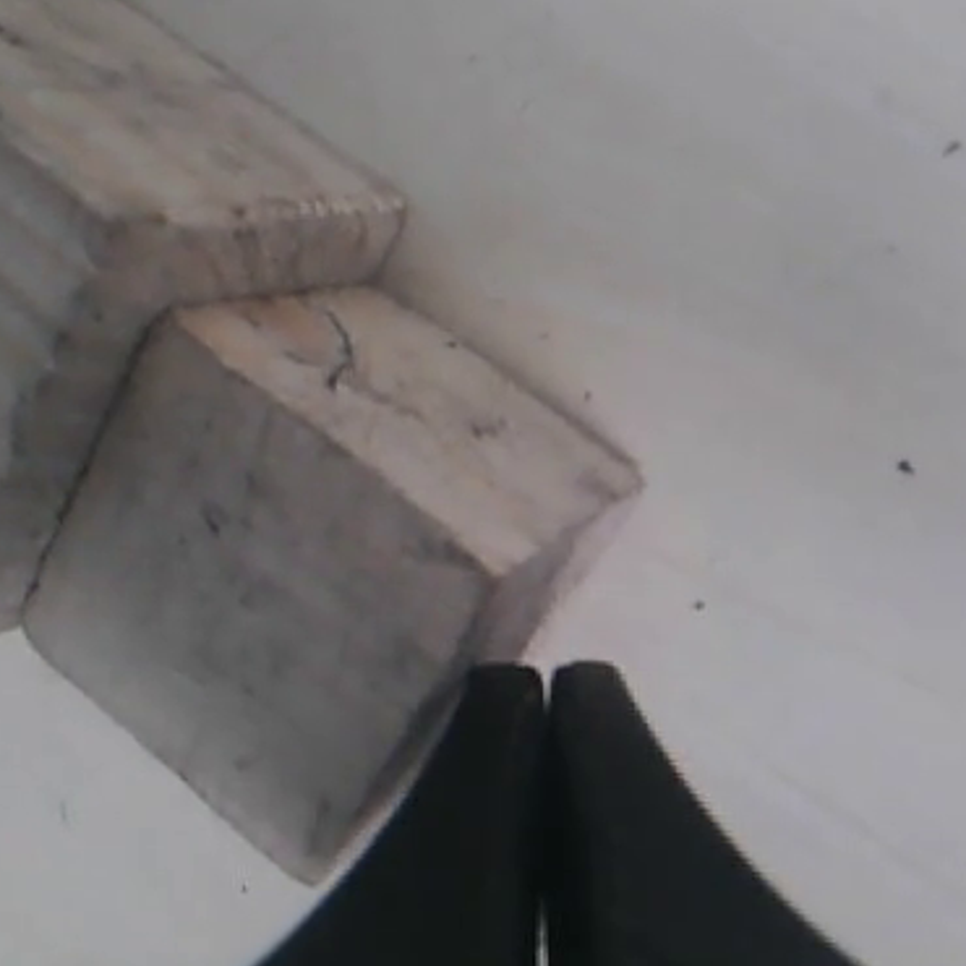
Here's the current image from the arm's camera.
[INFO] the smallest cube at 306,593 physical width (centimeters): 3.9
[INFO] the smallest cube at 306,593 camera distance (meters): 0.110
